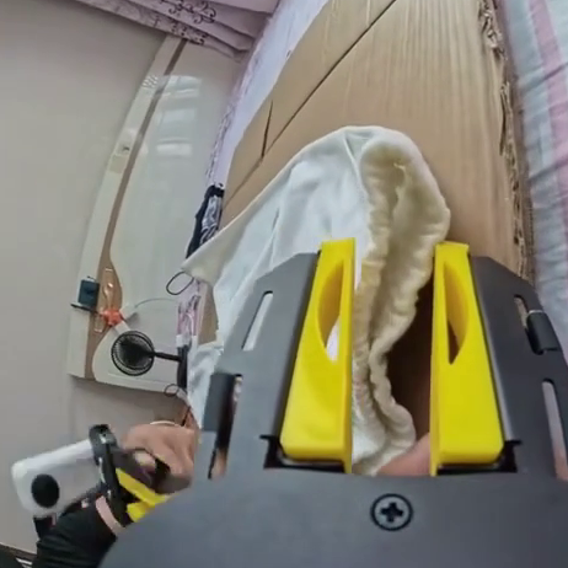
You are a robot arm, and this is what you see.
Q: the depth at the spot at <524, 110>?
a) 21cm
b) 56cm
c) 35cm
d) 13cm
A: a) 21cm
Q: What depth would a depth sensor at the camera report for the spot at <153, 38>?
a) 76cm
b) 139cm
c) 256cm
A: c) 256cm
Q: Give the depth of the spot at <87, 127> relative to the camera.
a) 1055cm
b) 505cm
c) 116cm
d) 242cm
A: d) 242cm
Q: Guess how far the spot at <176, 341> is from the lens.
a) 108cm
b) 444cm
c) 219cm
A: c) 219cm
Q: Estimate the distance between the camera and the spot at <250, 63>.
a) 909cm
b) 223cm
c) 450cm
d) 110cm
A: b) 223cm
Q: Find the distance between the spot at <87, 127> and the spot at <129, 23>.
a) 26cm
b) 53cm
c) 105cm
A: c) 105cm
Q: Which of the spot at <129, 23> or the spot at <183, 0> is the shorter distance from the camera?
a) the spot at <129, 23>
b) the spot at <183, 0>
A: b) the spot at <183, 0>
